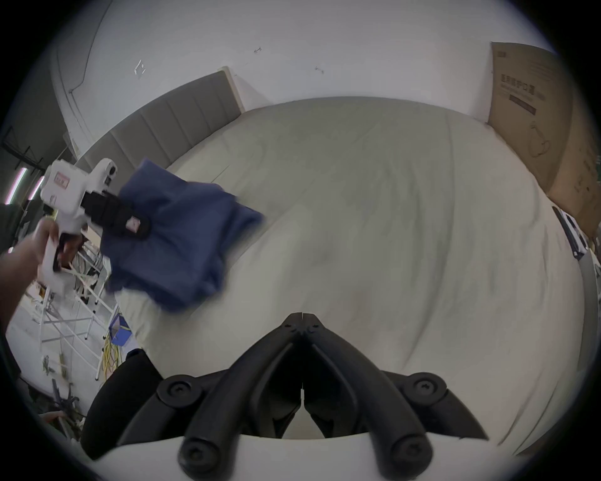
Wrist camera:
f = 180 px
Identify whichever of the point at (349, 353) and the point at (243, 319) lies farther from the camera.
Looks like the point at (243, 319).

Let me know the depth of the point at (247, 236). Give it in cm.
It's 24.2 cm away.

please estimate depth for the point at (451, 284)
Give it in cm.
The point at (451, 284) sits about 14.2 cm away.

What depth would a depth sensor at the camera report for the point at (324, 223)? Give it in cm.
About 22.6 cm.

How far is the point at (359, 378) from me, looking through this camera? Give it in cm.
That's 4.9 cm.

